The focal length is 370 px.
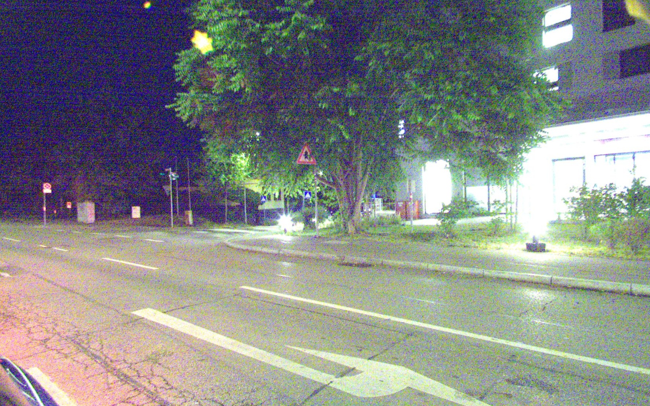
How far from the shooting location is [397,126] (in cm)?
1032

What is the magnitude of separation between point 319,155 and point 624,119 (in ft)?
41.8

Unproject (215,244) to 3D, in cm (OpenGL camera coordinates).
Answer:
(-411, -152, -1378)

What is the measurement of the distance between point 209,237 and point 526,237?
1368 centimetres

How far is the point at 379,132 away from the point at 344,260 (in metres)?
3.82

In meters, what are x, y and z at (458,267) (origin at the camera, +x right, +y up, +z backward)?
(2.64, -1.24, -7.26)

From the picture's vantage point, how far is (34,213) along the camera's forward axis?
4193cm

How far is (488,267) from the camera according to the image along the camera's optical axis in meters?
7.15

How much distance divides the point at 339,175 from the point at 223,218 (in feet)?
89.9

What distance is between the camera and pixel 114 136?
107 feet

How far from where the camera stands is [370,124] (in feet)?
33.9

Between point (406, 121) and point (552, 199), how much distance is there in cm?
1154

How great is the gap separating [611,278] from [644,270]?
108cm

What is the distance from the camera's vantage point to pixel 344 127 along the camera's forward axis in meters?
9.29

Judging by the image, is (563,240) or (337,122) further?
(563,240)

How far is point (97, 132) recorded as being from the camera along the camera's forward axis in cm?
2872

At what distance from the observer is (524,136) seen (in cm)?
1125

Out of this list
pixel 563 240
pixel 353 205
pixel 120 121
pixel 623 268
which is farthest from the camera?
pixel 120 121

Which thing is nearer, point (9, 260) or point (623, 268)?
point (623, 268)

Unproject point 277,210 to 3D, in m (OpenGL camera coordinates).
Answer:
(-6.15, -0.94, -47.77)

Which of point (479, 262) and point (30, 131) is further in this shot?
point (30, 131)

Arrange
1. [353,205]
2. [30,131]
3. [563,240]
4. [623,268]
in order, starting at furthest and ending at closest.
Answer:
[30,131]
[353,205]
[563,240]
[623,268]

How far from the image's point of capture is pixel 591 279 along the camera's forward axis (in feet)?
19.7
